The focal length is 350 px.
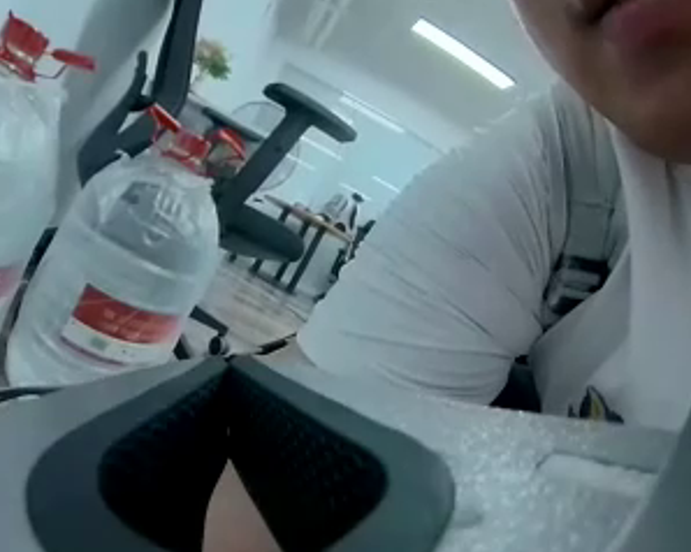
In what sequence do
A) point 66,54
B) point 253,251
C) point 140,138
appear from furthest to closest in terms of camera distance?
point 253,251 → point 140,138 → point 66,54

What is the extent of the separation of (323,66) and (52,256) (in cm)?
423.8

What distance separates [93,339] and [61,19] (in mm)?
631

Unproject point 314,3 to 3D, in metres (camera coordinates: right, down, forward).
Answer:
(-0.158, -2.750, 2.914)

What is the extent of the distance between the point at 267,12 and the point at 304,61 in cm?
128.7

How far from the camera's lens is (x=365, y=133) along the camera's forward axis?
4.13 meters

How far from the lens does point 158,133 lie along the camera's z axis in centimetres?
49.4

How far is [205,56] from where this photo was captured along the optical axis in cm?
114.7

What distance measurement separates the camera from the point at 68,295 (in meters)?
0.40

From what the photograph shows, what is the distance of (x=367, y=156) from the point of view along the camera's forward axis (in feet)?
13.74

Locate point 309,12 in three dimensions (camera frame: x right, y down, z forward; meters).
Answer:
(-0.229, -2.801, 3.107)

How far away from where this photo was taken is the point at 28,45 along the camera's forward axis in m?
0.22

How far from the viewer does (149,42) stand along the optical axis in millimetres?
820

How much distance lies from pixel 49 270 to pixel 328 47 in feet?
14.43

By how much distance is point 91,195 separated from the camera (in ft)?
1.28

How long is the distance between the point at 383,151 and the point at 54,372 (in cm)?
428.9

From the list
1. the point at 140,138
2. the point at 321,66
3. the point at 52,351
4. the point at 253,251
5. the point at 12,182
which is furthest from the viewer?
the point at 321,66

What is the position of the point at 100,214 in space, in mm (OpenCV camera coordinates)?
(-322, -68, 388)

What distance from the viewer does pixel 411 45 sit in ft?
11.83

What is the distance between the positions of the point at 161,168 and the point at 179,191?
45 millimetres

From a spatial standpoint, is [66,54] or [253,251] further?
[253,251]

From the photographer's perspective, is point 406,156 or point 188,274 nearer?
point 188,274

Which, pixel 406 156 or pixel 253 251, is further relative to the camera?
pixel 406 156
